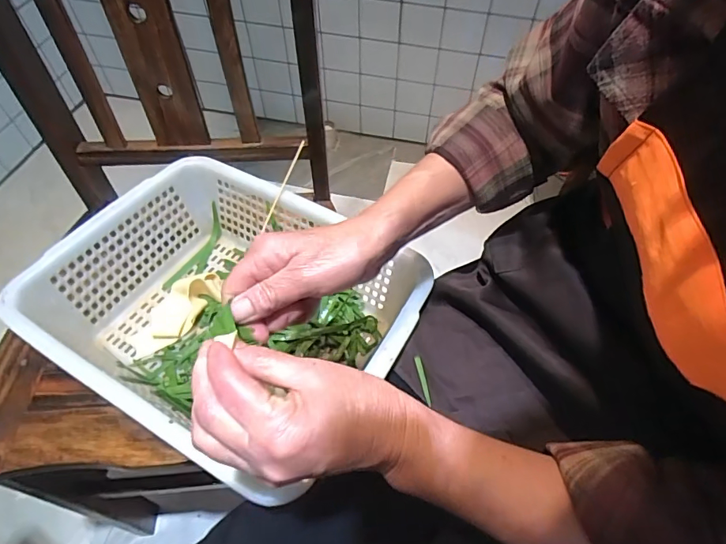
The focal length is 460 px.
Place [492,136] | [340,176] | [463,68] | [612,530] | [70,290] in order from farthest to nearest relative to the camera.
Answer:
[340,176] → [463,68] → [70,290] → [492,136] → [612,530]

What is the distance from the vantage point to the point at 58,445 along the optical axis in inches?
18.67

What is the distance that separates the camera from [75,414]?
489mm

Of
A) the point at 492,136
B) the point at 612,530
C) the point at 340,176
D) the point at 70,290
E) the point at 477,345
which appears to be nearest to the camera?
the point at 612,530

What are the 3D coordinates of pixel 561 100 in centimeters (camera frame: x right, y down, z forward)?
(14.2, -12.2, 31.2)

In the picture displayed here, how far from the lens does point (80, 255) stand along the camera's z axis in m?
0.500

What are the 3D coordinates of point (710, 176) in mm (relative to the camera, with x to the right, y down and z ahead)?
(158, -44, 198)

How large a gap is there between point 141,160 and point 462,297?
463mm

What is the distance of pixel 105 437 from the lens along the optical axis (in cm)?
47.5

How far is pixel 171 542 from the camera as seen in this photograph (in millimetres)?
808

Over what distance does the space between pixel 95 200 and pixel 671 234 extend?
693 millimetres

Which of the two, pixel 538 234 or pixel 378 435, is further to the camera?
pixel 538 234

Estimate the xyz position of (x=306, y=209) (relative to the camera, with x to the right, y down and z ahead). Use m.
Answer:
(-0.063, -0.072, 0.521)

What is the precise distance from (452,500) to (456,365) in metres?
0.152

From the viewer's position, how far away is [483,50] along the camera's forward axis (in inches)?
40.67

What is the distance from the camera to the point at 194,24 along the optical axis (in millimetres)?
1199

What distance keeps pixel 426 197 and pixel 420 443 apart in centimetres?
17.6

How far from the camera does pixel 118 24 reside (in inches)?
18.67

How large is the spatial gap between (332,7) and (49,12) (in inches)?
29.76

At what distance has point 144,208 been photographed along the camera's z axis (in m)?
0.541

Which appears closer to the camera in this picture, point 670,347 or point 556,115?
point 670,347

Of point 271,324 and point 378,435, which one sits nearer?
point 378,435

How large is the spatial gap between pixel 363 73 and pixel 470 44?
290mm
